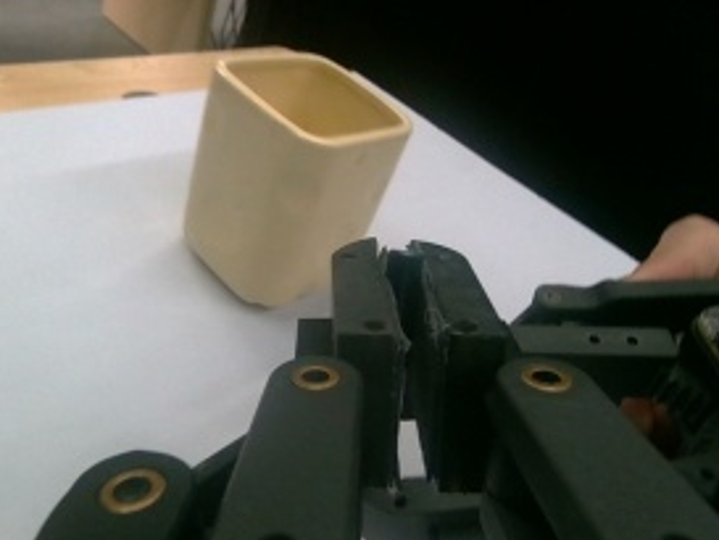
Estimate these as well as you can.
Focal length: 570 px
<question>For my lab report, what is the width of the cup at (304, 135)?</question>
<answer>9.7 centimeters</answer>
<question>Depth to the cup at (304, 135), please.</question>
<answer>24.6 centimeters</answer>
